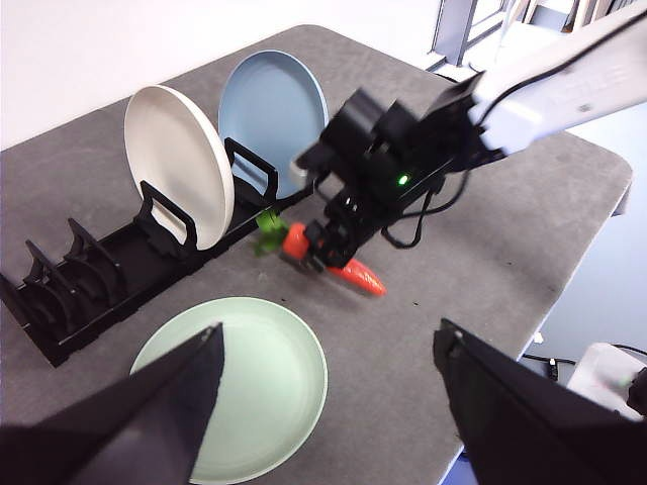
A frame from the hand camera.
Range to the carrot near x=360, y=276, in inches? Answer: 22.2 inches
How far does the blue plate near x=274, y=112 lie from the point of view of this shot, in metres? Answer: 0.656 metres
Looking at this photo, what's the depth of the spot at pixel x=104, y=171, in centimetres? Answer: 71.9 centimetres
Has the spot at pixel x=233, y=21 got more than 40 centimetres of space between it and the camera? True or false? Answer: True
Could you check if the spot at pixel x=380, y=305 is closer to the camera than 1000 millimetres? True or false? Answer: True
